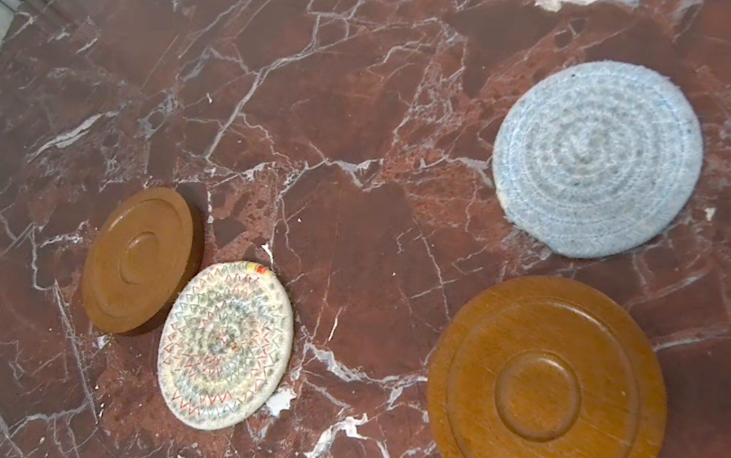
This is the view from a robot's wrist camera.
### Farther one, point (x=263, y=167) or point (x=464, y=189)? Answer in a sentence.
My answer is point (x=263, y=167).

### how far away is point (x=160, y=326) from the camera in this shot
Answer in a sentence.
I'd estimate 0.35 m.

### Straight-line distance, point (x=464, y=189) to point (x=549, y=429)? Answer in a sentence.
My estimate is 0.14 m.

### the depth at point (x=59, y=133)? Tell me briefly.
Estimated at 0.51 m.

### I'd like the distance from the camera to point (x=549, y=429). Tell me briefly.
0.20 m, roughly.

### What depth would a depth sensor at the camera report for point (x=575, y=108)? Tell me briefly.
Approximately 0.26 m.

### From this vantage point, how far off is point (x=728, y=153)? Tell me briefly.
About 0.22 m.

### Tell me how far it is between point (x=728, y=153) and point (x=160, y=326). Tell me briefly.
0.37 m

